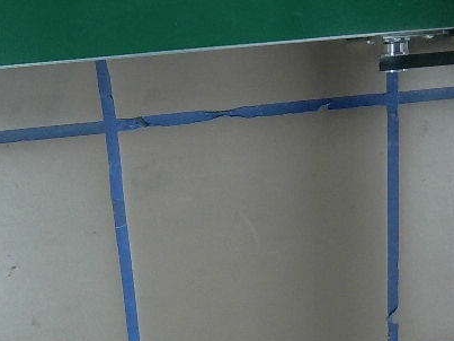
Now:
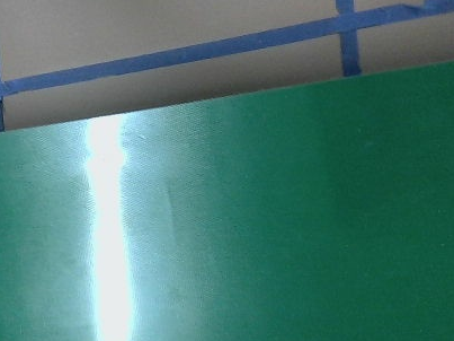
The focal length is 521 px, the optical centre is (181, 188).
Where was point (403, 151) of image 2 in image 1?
out of view
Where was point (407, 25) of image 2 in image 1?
out of view
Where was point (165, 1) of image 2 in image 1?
out of view
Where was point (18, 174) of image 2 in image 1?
out of view
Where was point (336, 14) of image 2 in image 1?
out of view
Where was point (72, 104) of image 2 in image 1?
out of view
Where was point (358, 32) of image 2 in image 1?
out of view
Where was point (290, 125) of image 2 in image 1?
out of view
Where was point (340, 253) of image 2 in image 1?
out of view
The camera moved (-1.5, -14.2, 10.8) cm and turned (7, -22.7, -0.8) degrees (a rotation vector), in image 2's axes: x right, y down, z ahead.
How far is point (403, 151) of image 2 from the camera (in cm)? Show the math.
Match in image 1: out of view, so can't triangulate
Depth ≈ 23.7 cm
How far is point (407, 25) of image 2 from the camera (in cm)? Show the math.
Match in image 1: out of view, so can't triangulate
Depth ≈ 29.3 cm
